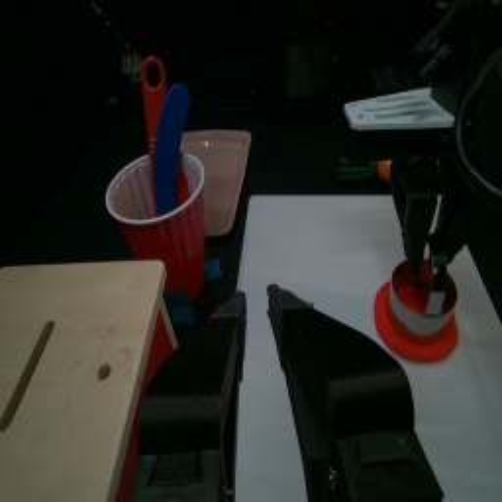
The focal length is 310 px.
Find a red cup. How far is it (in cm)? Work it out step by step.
Pixel: (177, 238)
Edge pixels: (123, 228), (203, 225)
Apparent size = √((203 - 123)² + (228 - 225)²) = 80 px
Real size ≈ 7.4 cm
Depth = focal length × real size / apparent size = 310 × 7.4 / 80 = 28.7 cm
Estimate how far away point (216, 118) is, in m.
0.60
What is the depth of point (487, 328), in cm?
28.2
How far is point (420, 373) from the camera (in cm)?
26.6
